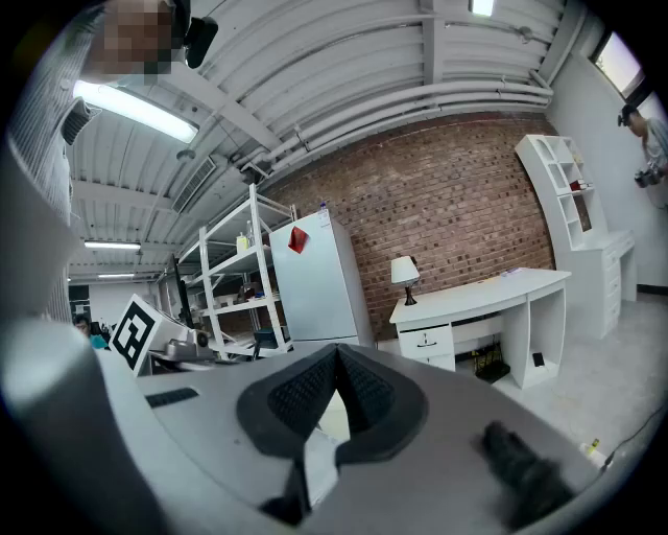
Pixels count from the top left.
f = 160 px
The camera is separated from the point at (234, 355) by 60in.
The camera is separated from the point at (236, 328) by 87in.
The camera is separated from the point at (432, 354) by 32in.
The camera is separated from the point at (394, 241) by 58in.
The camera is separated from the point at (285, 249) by 45in.
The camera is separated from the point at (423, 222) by 54in.
